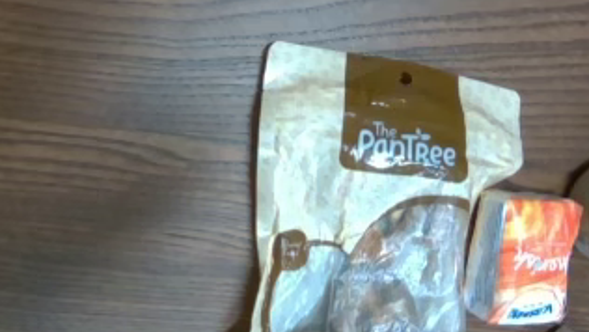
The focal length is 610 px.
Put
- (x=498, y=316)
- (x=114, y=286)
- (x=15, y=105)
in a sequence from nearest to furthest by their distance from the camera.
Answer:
(x=15, y=105), (x=114, y=286), (x=498, y=316)

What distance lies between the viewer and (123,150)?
0.323m

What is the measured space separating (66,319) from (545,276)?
27.1 centimetres

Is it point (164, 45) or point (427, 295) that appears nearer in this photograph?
point (164, 45)

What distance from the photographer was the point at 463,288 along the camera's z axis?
0.367m

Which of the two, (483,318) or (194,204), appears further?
(483,318)

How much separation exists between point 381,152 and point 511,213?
0.084 metres

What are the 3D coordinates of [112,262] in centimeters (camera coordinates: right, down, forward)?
(-10.2, 5.4, 32.9)

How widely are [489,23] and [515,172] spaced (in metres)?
0.089

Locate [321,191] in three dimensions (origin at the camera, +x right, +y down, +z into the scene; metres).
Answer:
(0.013, 0.014, 0.330)

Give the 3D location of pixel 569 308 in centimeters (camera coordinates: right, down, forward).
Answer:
(17.1, 9.0, 40.2)

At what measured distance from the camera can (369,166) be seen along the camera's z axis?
1.078 ft

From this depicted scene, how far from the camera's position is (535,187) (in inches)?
15.14

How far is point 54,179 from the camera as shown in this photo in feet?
1.036

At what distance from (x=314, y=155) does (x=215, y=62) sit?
74 millimetres

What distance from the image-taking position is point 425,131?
0.333 metres

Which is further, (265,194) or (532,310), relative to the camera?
(532,310)

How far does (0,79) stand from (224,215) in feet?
0.464

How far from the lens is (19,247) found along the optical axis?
31.6cm

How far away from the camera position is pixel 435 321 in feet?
1.153

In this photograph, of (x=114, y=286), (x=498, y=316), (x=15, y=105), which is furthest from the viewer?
(x=498, y=316)

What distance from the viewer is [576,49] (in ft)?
1.243

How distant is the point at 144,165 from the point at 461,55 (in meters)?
0.191
